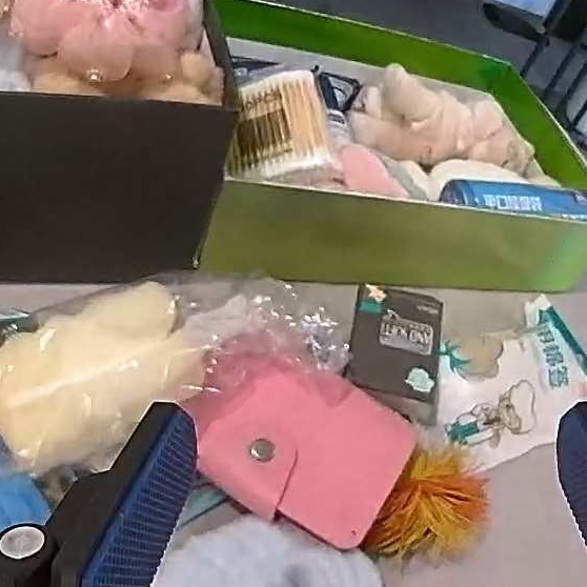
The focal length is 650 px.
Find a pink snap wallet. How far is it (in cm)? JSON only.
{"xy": [302, 456], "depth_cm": 24.3}
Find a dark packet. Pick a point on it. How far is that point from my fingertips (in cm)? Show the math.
Where the fingertips would meet: at (378, 412), depth: about 13.1 cm
Dark packet: at (397, 345), depth: about 31.6 cm
Forward = object depth - fingertip depth = 31.6 - 13.1 = 18.5 cm
Right of the fingertips: about 0.9 cm
Down from the fingertips: about 1.5 cm
Distance = sqrt(forward^2 + right^2 + down^2) = sqrt(18.5^2 + 0.9^2 + 1.5^2) = 18.6 cm
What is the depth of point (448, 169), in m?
0.434
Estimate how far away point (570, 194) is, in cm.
40.8
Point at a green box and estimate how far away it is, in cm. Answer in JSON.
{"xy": [407, 229], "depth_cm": 35.6}
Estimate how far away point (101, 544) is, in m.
0.073
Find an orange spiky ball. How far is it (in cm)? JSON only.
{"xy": [428, 503], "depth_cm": 26.3}
